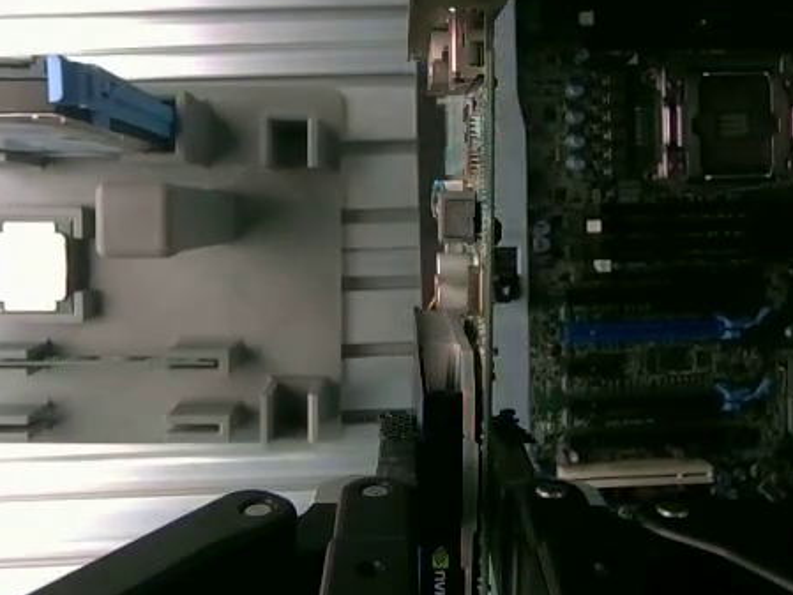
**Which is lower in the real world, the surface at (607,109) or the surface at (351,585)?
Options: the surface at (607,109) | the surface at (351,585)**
the surface at (607,109)

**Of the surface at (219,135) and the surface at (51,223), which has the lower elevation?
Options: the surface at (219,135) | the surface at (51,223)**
the surface at (219,135)

